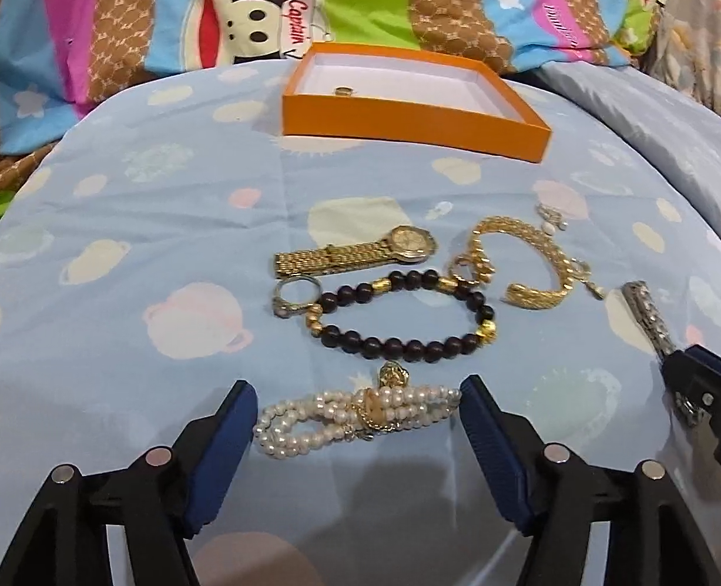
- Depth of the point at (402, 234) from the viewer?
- Looks like 18.0 cm.
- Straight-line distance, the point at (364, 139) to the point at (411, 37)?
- It's about 35.6 cm.
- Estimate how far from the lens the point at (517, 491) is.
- Its depth is about 6.6 cm.
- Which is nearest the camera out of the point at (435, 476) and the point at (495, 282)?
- The point at (435, 476), by the look of it.
